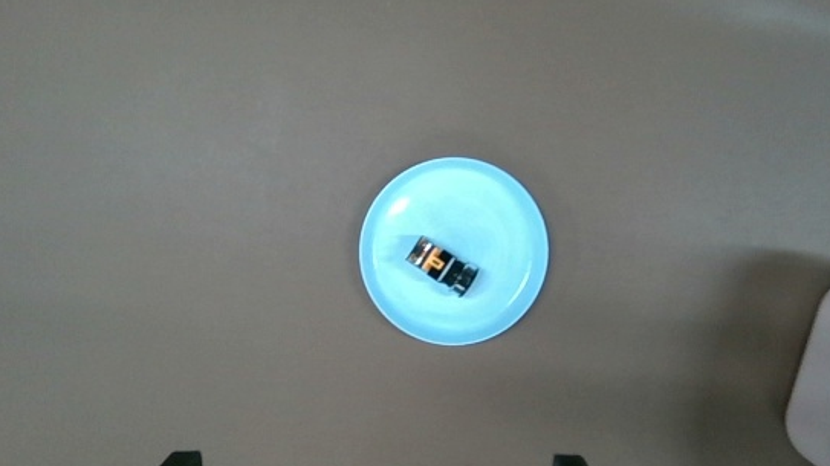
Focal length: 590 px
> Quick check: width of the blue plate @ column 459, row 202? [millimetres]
Approx. 187 millimeters.
